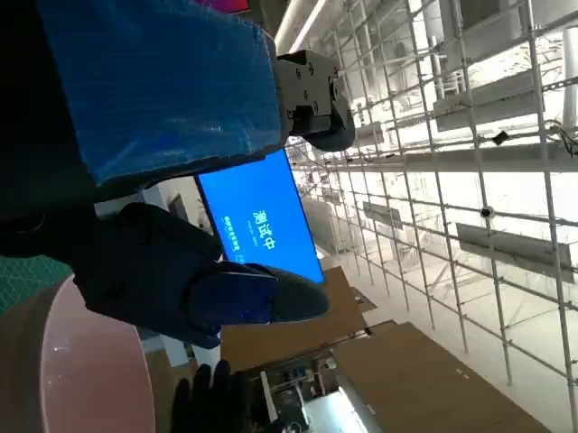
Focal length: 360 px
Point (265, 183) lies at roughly four feet from the camera.
